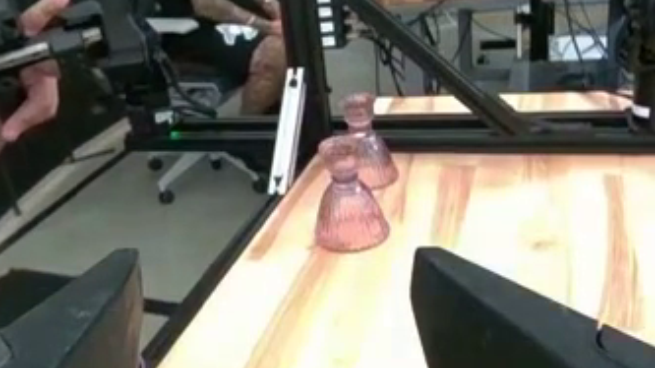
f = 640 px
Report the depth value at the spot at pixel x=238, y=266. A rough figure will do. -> 56 centimetres
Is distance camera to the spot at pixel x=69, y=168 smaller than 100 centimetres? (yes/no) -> no
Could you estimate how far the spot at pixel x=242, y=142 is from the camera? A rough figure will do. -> 80 centimetres
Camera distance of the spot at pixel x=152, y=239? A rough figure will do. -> 239 centimetres
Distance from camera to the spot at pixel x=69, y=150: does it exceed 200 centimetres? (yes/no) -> yes
